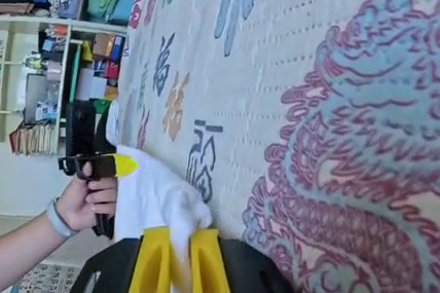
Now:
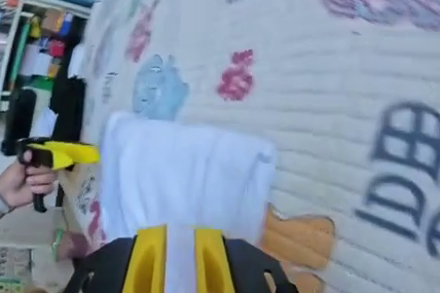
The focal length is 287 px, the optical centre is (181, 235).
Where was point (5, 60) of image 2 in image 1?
[61, 87]
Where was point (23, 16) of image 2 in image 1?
[72, 44]
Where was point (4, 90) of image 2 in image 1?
[62, 117]
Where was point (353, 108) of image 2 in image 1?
out of view
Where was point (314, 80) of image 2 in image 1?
out of view
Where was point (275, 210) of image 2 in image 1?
out of view
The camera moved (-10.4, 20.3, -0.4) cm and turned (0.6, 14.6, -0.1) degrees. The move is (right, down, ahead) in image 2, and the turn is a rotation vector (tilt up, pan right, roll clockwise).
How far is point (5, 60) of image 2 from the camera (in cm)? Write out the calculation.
Same point in image 1: (61, 87)
Lens distortion: too large to triangulate
Depth by eye ~ 188.4 cm
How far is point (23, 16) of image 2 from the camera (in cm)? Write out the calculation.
Same point in image 1: (72, 44)
Lens distortion: too large to triangulate
Depth by eye ~ 182.4 cm
